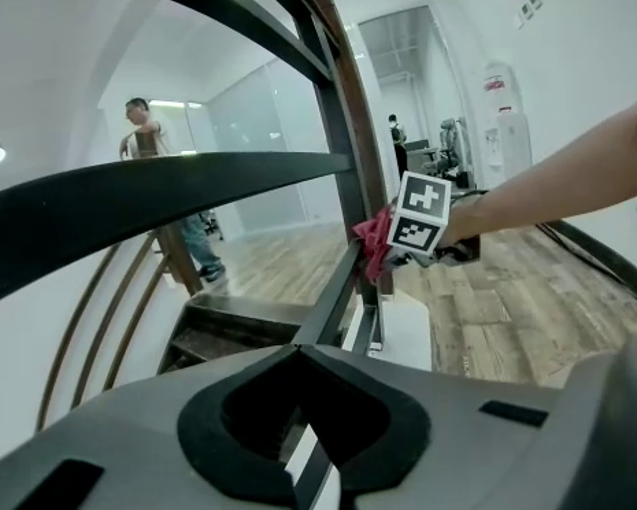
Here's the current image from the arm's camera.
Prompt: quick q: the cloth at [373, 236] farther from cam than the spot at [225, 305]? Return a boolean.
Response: false

